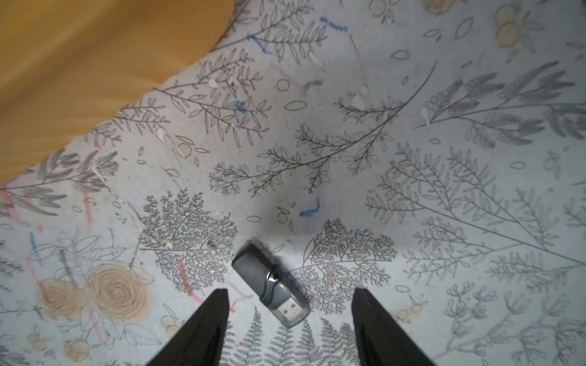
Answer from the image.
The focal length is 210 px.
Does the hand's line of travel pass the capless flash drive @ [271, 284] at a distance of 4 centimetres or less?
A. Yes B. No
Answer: A.
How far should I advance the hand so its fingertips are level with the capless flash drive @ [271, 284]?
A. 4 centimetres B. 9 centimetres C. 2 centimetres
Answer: C.
